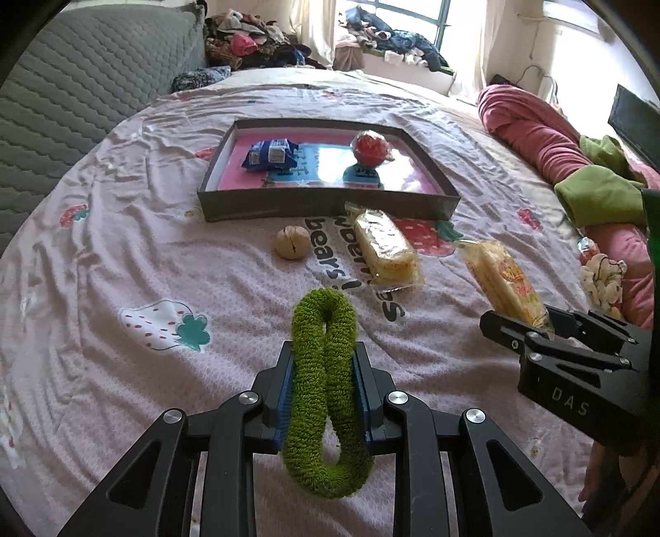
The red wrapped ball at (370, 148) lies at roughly 29.3 cm from the camera.
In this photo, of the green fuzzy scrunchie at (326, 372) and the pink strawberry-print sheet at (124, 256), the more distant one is the pink strawberry-print sheet.
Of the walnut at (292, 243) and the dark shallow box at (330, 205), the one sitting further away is the dark shallow box.
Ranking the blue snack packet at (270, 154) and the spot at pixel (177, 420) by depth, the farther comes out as the blue snack packet at (270, 154).
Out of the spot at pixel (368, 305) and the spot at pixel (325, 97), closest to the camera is the spot at pixel (368, 305).
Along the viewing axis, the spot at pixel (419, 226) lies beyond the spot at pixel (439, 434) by 20.7 cm.
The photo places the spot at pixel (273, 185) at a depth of 28.8 cm.
